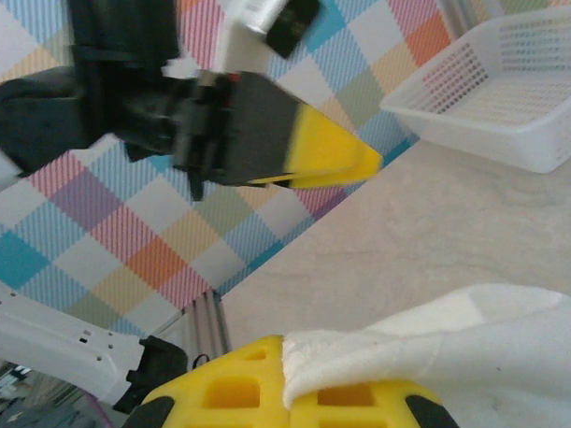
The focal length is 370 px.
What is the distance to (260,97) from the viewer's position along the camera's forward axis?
0.190 m

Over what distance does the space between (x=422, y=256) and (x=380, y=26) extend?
0.452m

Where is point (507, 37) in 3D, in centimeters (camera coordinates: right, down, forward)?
(39.3, -31.1, 64.9)

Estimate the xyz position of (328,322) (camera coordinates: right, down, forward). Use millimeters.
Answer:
(59, 150, 506)

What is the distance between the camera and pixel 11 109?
0.238 meters

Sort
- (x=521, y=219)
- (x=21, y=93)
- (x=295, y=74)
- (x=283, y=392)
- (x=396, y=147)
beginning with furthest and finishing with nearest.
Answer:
1. (x=396, y=147)
2. (x=295, y=74)
3. (x=521, y=219)
4. (x=21, y=93)
5. (x=283, y=392)

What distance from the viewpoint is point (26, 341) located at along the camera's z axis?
365 mm

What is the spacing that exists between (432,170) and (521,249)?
23.9 cm

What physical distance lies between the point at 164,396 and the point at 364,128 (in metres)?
0.738

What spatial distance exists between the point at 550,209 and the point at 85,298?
770mm

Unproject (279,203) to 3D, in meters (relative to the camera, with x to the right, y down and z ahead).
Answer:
(-0.011, -0.022, 0.752)

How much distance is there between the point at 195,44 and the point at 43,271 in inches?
19.21

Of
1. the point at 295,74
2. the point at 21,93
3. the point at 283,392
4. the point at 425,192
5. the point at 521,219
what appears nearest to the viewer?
the point at 283,392

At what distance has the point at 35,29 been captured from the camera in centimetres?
54.3

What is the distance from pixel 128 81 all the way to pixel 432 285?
395 mm

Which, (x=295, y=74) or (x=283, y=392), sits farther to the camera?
(x=295, y=74)

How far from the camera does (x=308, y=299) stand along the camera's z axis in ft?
1.855

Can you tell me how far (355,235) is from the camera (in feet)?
2.027

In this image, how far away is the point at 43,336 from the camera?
373mm

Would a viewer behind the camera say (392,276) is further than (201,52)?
No

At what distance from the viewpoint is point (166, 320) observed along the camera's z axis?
768 millimetres

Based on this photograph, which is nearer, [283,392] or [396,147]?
[283,392]

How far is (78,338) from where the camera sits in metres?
0.389
